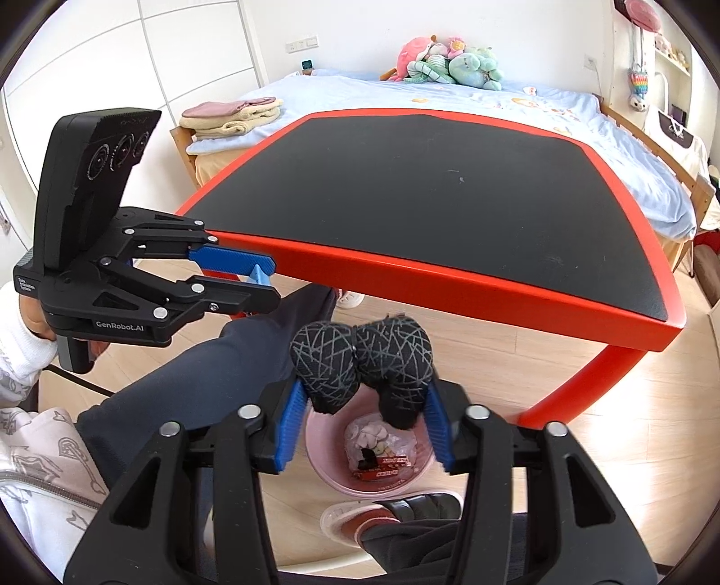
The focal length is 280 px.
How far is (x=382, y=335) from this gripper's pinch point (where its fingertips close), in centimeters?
3.7

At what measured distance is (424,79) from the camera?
42.66 inches

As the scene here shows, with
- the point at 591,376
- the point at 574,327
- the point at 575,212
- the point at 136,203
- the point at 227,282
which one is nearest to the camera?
the point at 227,282

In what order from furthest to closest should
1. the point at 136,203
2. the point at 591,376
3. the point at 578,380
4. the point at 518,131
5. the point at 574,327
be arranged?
the point at 136,203 > the point at 518,131 > the point at 578,380 > the point at 591,376 > the point at 574,327

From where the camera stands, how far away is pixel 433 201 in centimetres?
27.8

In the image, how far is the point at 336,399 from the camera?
0.095 metres

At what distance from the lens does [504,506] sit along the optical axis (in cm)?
4.1

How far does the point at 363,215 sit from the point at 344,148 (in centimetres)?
21.0

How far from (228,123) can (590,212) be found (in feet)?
3.356

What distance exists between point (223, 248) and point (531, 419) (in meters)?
0.603

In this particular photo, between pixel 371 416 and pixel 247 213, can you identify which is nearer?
pixel 247 213

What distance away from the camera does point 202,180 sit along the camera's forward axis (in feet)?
3.260

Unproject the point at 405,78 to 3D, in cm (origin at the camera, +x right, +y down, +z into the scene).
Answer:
(23.3, -110.1, 110.0)

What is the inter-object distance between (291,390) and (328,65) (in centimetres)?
202.9

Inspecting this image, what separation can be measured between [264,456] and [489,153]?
447mm

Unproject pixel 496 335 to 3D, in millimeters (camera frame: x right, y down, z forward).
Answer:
(367, 115, 676)

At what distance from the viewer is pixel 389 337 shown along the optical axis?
0.099 meters

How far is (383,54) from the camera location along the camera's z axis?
1.227 meters

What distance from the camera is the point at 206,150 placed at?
2.802ft

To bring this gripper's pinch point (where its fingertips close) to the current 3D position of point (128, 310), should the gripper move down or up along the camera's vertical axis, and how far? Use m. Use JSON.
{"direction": "up", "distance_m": 0.028}

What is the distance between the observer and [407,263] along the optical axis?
22.5cm

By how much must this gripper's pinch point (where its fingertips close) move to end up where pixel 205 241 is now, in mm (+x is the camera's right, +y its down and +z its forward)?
(-105, -71, 36)

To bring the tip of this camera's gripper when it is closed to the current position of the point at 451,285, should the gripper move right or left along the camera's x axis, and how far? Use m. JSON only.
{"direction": "right", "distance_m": 0.073}

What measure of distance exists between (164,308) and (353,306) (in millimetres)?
715

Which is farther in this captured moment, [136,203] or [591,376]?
[136,203]

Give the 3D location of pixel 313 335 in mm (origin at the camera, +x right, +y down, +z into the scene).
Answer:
(-17, 15, 98)

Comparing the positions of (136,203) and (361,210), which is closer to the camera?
(361,210)
